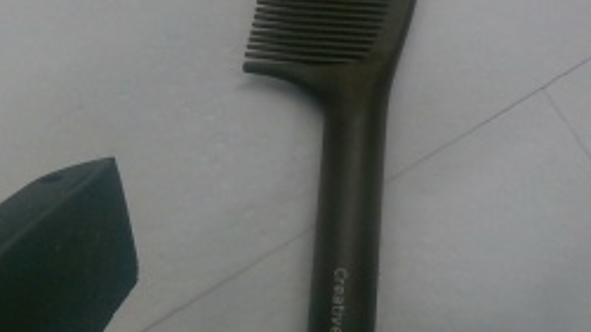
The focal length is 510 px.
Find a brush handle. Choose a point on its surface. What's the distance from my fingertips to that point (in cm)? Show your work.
Where the fingertips would meet: at (375, 201), depth ≈ 10.8 cm
Brush handle: at (352, 180), depth ≈ 14.3 cm
Ahead = object depth - fingertip depth = 14.3 - 10.8 = 3.5 cm
Right of the fingertips ≈ -0.5 cm
Down from the fingertips ≈ -0.8 cm
Distance = √(ahead² + right² + down²) = √(3.5² + (-0.5)² + (-0.8)²) = 3.6 cm
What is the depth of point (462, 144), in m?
0.16
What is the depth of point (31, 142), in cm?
15.2
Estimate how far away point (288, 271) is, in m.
0.15
